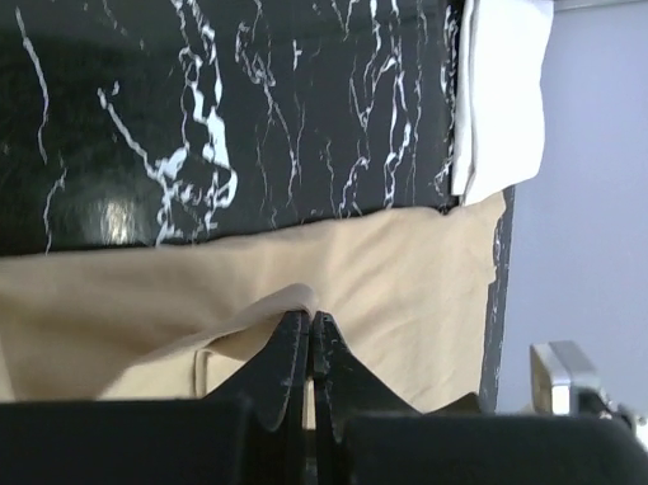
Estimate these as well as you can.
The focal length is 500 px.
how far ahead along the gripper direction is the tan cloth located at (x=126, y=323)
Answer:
I'd say 4.5 centimeters.
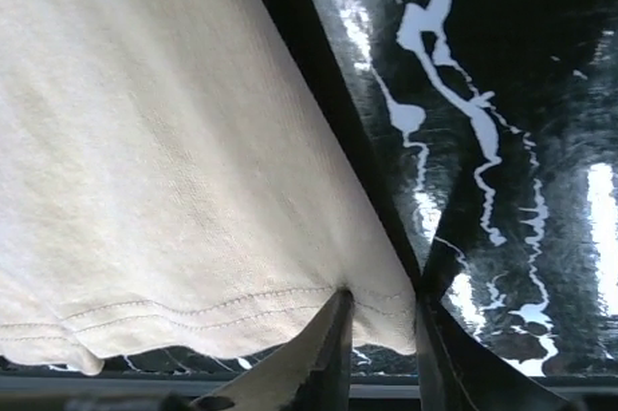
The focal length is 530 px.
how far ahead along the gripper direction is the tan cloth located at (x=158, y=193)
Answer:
I'd say 1.1 centimeters.
